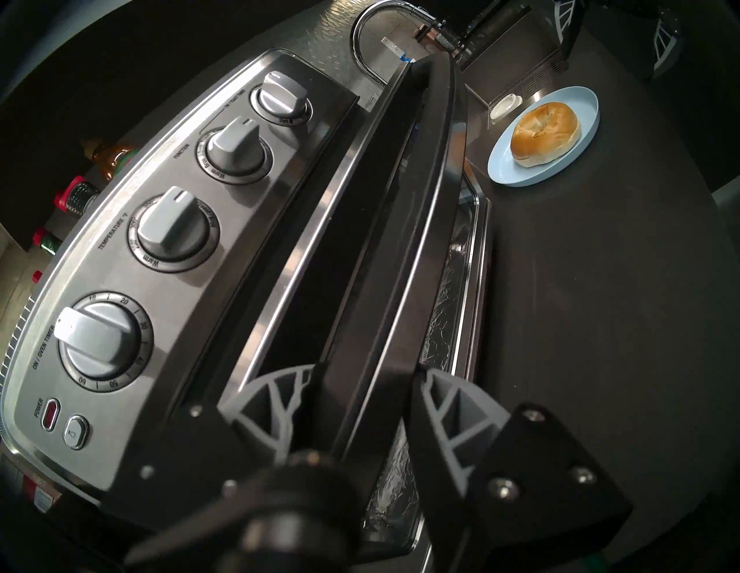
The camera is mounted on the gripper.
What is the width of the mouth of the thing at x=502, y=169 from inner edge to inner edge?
7 inches
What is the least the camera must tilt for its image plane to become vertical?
22°
